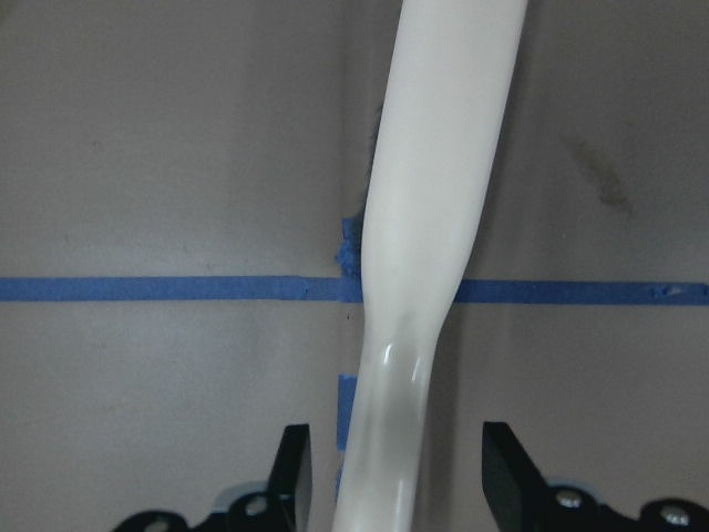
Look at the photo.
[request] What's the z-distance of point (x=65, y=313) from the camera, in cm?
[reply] Close to 22.2 cm.
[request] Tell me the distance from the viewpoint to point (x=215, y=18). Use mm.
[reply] Maybe 219 mm.
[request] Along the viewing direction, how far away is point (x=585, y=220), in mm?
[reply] Around 231 mm.
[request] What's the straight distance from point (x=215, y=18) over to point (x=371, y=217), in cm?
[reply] Around 11.5 cm, point to point.
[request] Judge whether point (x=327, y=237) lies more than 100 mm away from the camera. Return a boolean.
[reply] true
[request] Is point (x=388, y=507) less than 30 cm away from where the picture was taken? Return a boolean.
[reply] true
